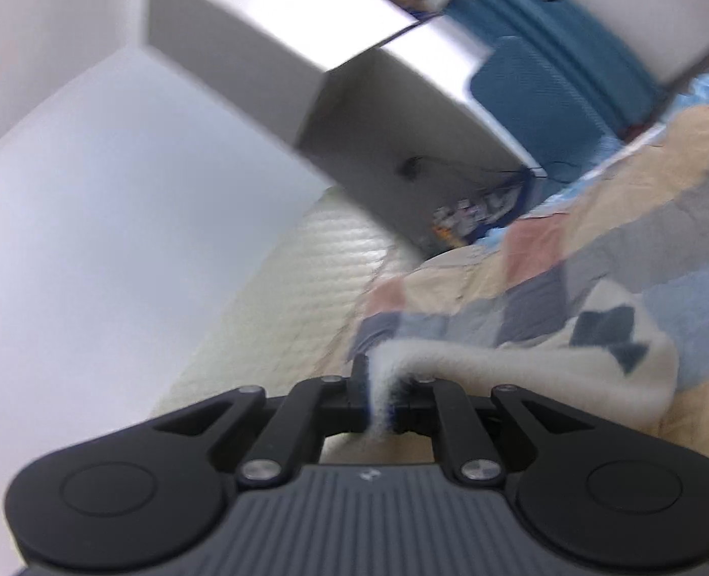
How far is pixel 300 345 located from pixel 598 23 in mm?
2068

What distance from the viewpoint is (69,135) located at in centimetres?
123.5

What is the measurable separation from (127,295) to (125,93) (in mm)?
1036

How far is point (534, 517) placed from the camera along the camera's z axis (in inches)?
1.68

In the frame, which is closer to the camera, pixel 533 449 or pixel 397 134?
pixel 533 449

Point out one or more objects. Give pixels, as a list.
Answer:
- remainder (559, 363)

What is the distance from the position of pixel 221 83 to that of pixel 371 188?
2.740 feet

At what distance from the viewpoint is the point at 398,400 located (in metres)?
0.10

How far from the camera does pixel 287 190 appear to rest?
1.54m

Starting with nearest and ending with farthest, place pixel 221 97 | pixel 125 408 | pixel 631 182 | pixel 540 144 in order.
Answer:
pixel 631 182 < pixel 125 408 < pixel 540 144 < pixel 221 97

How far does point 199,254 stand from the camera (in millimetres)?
1311

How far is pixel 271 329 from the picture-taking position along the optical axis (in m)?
1.25

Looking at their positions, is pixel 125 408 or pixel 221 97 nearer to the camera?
pixel 125 408

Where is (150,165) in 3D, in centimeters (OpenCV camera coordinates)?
(-85.9, -50.1, 134.0)

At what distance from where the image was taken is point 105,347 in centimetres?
106.7

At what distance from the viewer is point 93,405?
985mm

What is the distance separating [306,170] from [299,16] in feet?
2.23

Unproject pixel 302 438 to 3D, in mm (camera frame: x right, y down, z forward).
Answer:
(-10, 30, 69)
